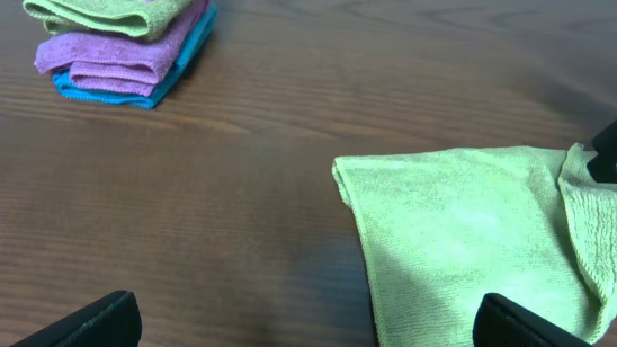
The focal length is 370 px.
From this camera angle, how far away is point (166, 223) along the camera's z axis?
24.9 centimetres

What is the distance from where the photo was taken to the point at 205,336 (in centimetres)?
20.3

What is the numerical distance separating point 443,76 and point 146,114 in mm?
298

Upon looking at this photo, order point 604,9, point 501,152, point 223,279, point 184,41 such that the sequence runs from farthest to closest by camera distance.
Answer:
point 604,9
point 184,41
point 501,152
point 223,279

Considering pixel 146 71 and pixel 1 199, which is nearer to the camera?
pixel 1 199

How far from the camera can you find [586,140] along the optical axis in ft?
1.109

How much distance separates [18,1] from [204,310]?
46.6 cm

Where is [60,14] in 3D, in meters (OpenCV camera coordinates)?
(-0.203, -0.130, 0.297)

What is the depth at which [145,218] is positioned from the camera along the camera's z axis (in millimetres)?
251

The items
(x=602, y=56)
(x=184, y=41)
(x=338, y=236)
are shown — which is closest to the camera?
(x=338, y=236)

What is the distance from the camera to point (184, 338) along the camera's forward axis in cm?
20.1

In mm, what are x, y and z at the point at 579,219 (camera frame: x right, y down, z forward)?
(196, 33, 263)

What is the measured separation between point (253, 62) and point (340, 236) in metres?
0.221

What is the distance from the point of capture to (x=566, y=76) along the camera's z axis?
1.337ft

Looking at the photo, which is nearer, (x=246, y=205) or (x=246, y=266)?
(x=246, y=266)

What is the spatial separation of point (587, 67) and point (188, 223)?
1.532 ft

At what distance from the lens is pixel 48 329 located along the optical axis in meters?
0.069

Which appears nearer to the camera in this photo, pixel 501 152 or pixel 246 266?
pixel 246 266

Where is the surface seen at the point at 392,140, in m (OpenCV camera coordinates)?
(0.073, -0.029, 0.319)

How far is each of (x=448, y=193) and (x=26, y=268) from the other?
0.288 m

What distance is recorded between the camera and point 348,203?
0.263 meters

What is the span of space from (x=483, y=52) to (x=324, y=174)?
0.908ft

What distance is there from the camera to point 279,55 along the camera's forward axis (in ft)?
1.297
